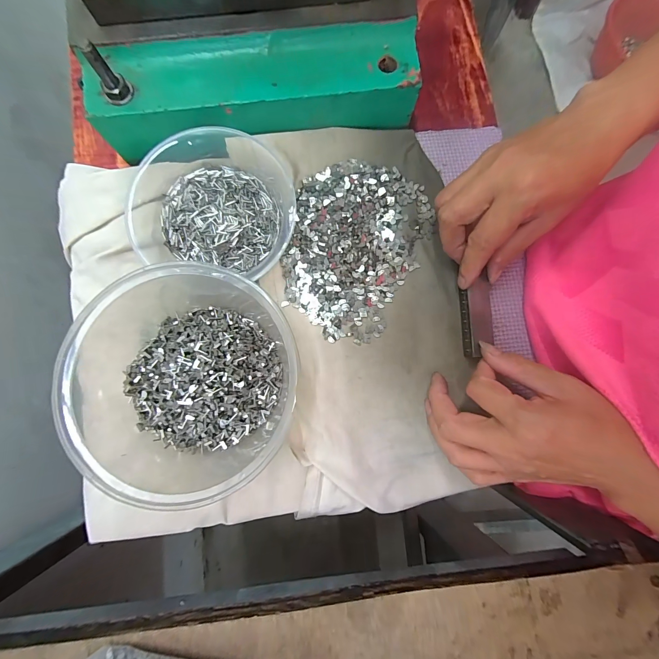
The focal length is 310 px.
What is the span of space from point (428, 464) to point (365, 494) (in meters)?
0.058

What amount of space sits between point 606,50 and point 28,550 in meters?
2.002

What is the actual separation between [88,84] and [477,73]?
1.122 ft

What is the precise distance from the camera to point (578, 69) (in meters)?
1.145

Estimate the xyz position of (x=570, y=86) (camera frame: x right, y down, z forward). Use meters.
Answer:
(0.883, -0.890, 1.127)

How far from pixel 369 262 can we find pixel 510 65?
1.447 meters

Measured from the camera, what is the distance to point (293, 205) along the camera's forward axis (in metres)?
0.259

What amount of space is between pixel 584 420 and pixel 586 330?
82mm

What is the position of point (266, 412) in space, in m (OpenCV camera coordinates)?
(-0.048, 0.063, 0.233)

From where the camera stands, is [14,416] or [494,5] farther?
[494,5]

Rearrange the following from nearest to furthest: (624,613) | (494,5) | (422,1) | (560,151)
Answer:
1. (560,151)
2. (624,613)
3. (422,1)
4. (494,5)

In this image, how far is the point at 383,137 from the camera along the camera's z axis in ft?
0.885

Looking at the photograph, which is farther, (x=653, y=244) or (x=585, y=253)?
(x=585, y=253)

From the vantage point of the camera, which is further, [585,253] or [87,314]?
[585,253]

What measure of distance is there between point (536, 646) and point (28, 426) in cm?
55.6

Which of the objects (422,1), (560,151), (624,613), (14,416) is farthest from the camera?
(14,416)

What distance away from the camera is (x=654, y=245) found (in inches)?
7.26

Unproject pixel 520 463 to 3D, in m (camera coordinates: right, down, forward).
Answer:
(0.124, 0.087, 0.199)

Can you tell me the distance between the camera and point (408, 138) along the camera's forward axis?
0.889 ft

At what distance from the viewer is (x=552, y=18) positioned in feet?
3.903

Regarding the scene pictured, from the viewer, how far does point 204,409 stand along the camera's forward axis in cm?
21.5

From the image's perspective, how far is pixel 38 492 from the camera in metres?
0.379

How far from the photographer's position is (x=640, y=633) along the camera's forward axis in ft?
0.691
